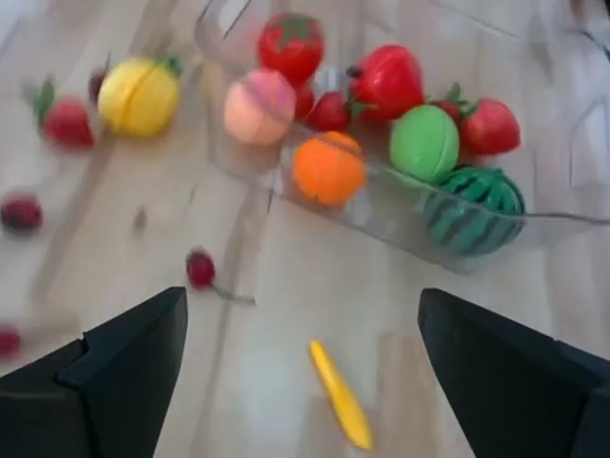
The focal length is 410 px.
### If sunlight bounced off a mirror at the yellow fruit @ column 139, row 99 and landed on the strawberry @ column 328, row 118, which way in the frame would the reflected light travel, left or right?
right

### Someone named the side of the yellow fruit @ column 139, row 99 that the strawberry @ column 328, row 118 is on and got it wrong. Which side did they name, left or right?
left

